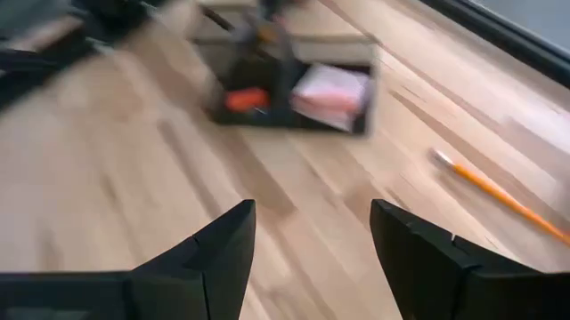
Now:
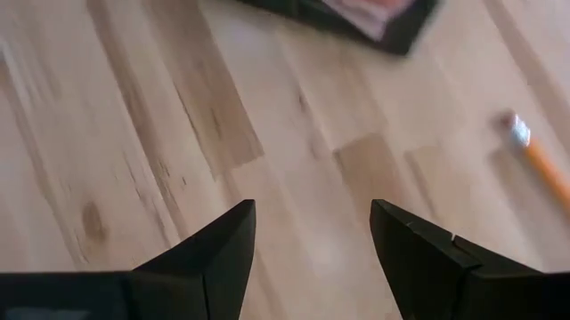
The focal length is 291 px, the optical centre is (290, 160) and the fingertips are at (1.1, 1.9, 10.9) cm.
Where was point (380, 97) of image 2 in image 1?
[360, 160]
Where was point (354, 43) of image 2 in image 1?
[336, 135]
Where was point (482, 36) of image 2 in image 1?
[404, 116]
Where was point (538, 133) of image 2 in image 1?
[457, 158]
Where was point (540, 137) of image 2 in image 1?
[459, 160]
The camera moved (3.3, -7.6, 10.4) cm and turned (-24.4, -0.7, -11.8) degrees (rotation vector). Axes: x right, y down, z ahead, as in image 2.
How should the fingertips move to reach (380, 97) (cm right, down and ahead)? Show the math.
In image 1: (360, 160)
Lens distortion: small
Corrected for the turn = (360, 160) rotated by (24.4, 0.7, 11.8) degrees = (382, 46)
Shift in y = 46 − 97 = -51 px
Pixels from centre = 46 − 160 = -114 px
Depth = (focal length × move down − pixels from centre × move ahead) ÷ shift = (291 × (-7.6) − (-114) × 10.4) ÷ (-51) = (-2211.6 − (-1185.6)) ÷ (-51) = -1026 ÷ (-51) = 20.1 cm
Right of the camera = (x − centre x) × depth ÷ focal length = (380 − 290) × 20.1 ÷ 291 = 6.2 cm
Down from the camera = (y − centre y) × depth ÷ focal length = (97 − 160) × 20.1 ÷ 291 = -4.4 cm
Offset = (right, down, depth) − fingertips = (6.2, -4.4, 20.1) − (1.1, 1.9, 10.9) = (5.1, -6.3, 9.2) cm
Would closing now pinch that exact spot? no
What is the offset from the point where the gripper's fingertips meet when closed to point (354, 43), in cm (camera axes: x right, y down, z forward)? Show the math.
In image 1: (336, 135)
Lens distortion: small
Corrected for the turn = (336, 135) rotated by (24.4, 0.7, 11.8) degrees = (365, 10)
Shift in y = 10 − 43 = -33 px
Pixels from centre = 10 − 160 = -150 px
Depth = (focal length × move down − pixels from centre × move ahead) ÷ shift = (291 × (-7.6) − (-150) × 10.4) ÷ (-33) = (-2211.6 − (-1560)) ÷ (-33) = -651.6 ÷ (-33) = 19.7 cm
Right of the camera = (x − centre x) × depth ÷ focal length = (354 − 290) × 19.7 ÷ 291 = 4.3 cm
Down from the camera = (y − centre y) × depth ÷ focal length = (43 − 160) × 19.7 ÷ 291 = -7.9 cm
Offset = (right, down, depth) − fingertips = (4.3, -7.9, 19.7) − (1.1, 1.9, 10.9) = (3.2, -9.8, 8.8) cm
Would closing now pinch that exact spot? no
